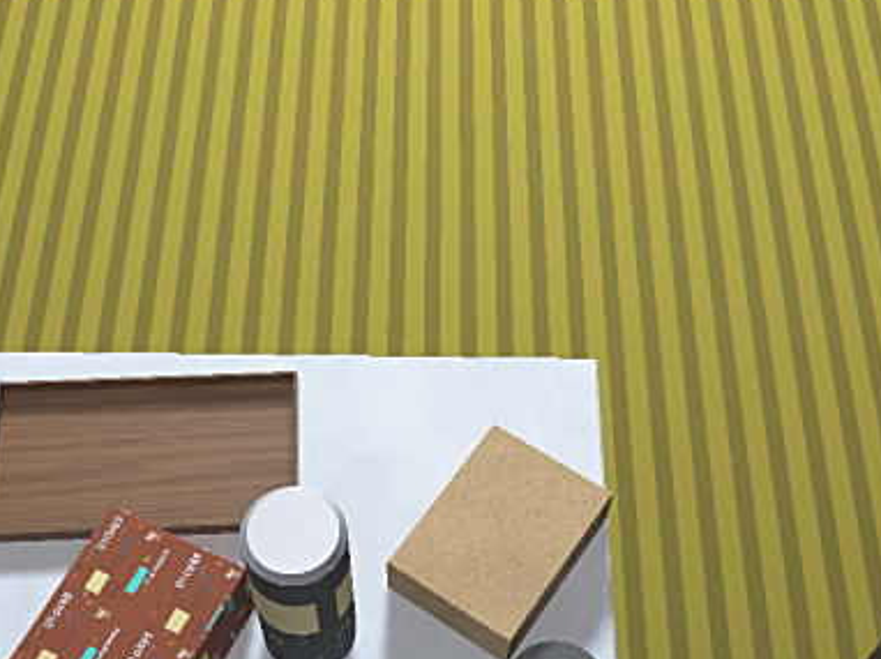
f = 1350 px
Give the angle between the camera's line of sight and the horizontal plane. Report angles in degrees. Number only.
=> 56
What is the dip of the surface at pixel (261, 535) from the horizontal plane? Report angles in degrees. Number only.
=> 0
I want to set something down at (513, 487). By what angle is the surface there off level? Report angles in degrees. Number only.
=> 0
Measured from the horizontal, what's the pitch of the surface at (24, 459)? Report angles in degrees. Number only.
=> 0
